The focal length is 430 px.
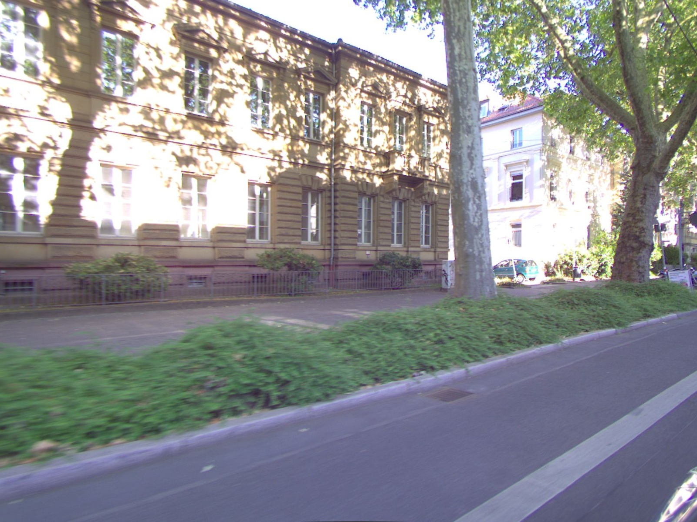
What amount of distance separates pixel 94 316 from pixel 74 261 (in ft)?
8.74

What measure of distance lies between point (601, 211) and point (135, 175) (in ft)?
127

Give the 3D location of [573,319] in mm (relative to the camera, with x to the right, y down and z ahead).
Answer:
(4472, 1123, 8548)

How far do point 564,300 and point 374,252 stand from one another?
36.1 feet

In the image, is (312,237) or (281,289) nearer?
(281,289)

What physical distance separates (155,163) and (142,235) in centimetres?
234

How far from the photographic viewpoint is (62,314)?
32.7 feet

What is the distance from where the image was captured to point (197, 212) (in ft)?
51.7

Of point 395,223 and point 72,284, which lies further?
point 395,223

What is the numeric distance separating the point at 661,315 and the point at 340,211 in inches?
473

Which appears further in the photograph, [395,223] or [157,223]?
[395,223]

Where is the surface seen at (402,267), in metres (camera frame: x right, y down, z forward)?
(2.29, 0.25, 18.12)

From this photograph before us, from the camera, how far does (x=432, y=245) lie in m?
23.3

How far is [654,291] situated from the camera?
526 inches

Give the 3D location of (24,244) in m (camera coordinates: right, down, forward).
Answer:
(-9.22, -0.45, 12.47)

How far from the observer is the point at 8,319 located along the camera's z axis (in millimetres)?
9300

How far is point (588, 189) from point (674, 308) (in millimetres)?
29607

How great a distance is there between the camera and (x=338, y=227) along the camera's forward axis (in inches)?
746

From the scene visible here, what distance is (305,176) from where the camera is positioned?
18.2m

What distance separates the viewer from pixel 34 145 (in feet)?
40.8

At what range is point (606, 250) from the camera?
29908 millimetres

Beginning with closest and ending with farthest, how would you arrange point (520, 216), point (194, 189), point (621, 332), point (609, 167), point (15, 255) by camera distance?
point (621, 332) → point (15, 255) → point (194, 189) → point (520, 216) → point (609, 167)

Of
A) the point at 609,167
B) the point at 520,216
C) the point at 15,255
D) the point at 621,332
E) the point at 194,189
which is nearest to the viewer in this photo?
the point at 621,332
